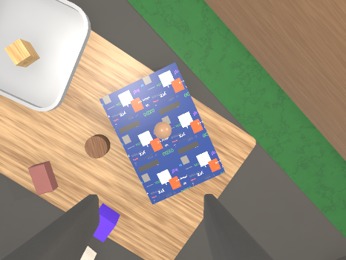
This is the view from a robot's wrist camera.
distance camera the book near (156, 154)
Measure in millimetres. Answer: 404 millimetres.
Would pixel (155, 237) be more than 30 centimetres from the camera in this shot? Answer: Yes.
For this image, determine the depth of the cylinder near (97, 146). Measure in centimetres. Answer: 40.1 centimetres.
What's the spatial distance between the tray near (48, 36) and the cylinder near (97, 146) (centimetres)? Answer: 18.9 centimetres.
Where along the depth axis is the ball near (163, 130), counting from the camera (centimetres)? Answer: 37.2 centimetres.
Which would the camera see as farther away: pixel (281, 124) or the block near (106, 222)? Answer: Pixel (281, 124).
